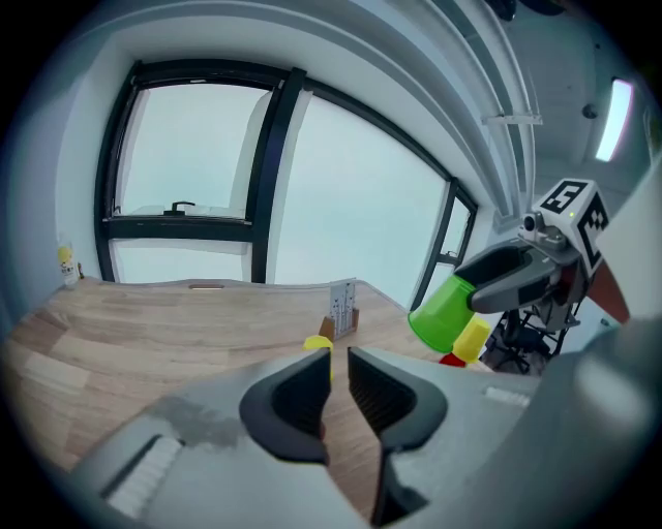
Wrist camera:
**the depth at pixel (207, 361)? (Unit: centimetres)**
21.8 centimetres

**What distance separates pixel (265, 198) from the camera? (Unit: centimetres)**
65.5 centimetres

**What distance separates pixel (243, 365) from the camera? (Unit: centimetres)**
23.9 centimetres

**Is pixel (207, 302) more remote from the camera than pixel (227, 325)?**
Yes

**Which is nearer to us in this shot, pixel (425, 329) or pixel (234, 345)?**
Pixel (425, 329)

